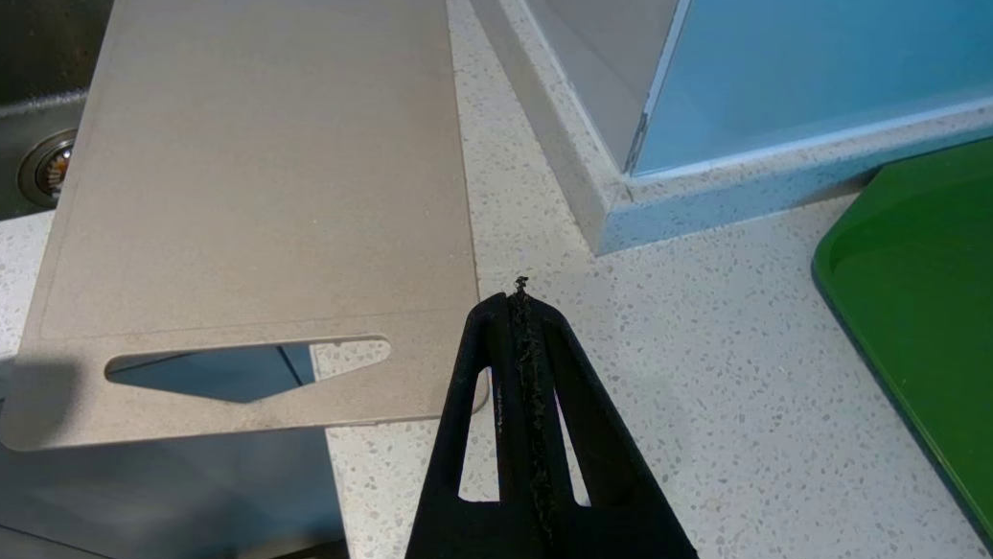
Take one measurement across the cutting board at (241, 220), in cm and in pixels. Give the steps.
True size ≈ 26.1 cm
Edge pixels: (54, 220), (469, 220)
Apparent size = 469 - 54 = 415 px
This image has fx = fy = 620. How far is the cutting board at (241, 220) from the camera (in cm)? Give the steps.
Distance = focal length · true size / apparent size = 620 · 26.1 / 415 = 39.0 cm
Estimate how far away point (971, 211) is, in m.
0.360
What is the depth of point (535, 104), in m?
0.384
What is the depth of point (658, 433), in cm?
31.7
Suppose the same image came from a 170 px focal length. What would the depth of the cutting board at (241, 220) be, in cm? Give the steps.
Distance = focal length · true size / apparent size = 170 · 26.1 / 415 = 10.7 cm
